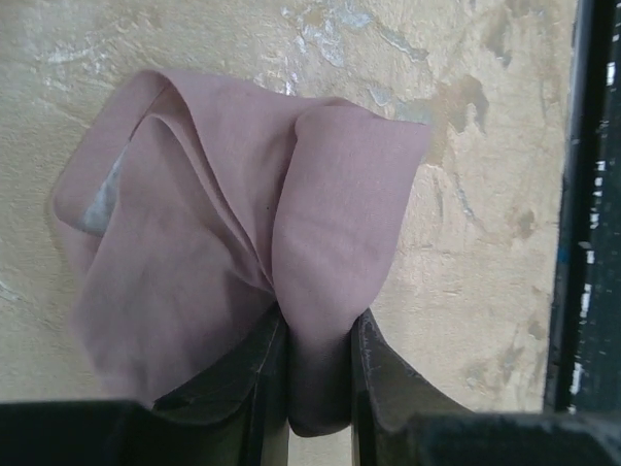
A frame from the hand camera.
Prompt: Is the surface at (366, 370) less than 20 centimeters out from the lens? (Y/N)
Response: Y

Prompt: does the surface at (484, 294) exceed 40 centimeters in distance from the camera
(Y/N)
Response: N

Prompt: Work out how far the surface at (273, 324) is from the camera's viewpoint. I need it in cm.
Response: Approx. 11.9 centimeters

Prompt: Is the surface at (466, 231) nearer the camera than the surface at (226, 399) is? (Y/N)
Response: N

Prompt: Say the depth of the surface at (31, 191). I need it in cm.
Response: Approx. 12.0 centimeters

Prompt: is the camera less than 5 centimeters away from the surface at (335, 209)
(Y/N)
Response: N

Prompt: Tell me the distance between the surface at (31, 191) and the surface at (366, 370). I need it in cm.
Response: Approx. 9.7 centimeters

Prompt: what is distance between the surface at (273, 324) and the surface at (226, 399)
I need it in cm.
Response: Approx. 4.5 centimeters

